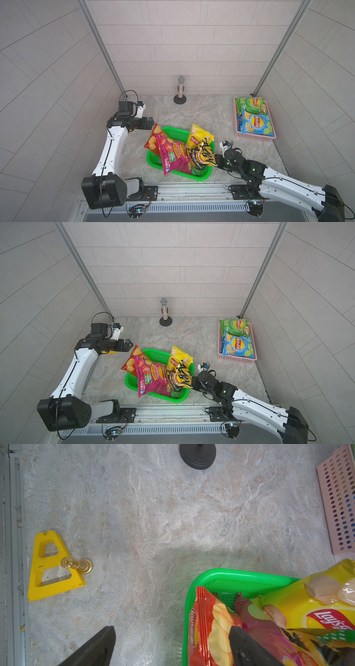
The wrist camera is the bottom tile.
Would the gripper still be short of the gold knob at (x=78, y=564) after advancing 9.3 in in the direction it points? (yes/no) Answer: No.
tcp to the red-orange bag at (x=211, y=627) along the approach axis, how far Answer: 2.8 cm.
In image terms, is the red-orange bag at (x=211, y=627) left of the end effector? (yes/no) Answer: No.
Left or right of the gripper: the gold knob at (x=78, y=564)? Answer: Left.
